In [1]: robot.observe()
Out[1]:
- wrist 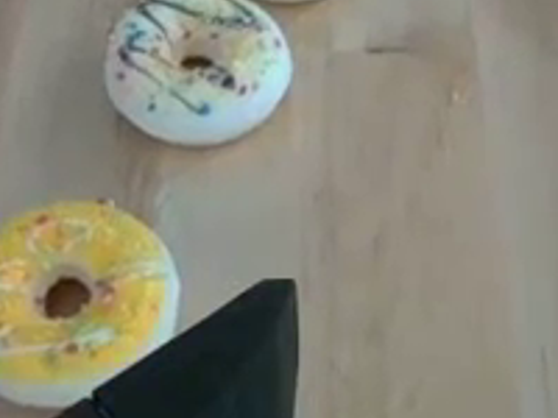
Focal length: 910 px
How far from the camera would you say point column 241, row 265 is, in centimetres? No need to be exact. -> Around 23 centimeters.
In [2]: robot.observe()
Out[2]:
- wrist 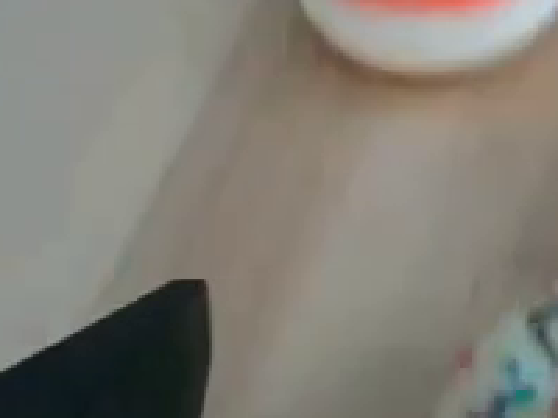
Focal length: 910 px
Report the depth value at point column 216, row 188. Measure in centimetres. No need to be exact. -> Around 16 centimeters.
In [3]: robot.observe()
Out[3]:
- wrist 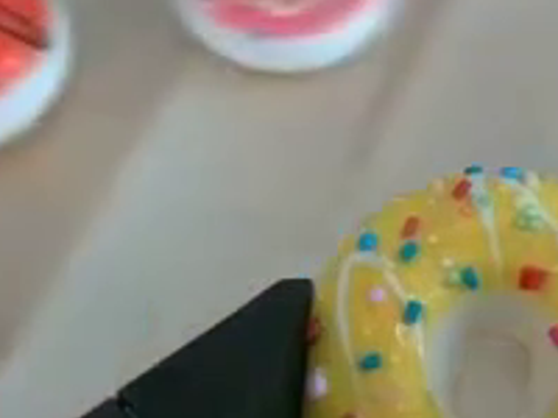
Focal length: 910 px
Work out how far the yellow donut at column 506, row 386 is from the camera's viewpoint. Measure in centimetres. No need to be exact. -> Around 9 centimeters.
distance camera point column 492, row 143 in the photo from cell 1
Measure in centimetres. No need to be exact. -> Around 25 centimeters.
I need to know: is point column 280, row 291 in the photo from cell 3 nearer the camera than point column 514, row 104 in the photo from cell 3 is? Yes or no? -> Yes.
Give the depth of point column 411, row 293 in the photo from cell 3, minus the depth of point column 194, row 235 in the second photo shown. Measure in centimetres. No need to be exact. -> -6 centimeters.
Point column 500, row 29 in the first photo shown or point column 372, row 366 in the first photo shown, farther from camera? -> Point column 500, row 29 in the first photo shown.
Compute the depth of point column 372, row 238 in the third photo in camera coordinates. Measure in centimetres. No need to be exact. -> Around 10 centimeters.
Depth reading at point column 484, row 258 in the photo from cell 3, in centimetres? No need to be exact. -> Around 10 centimeters.
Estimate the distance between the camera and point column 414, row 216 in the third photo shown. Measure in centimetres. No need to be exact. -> Around 10 centimeters.
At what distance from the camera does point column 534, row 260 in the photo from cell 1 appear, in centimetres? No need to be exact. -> Around 23 centimeters.
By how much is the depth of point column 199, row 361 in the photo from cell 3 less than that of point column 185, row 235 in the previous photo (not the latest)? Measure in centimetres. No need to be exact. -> 7 centimeters.
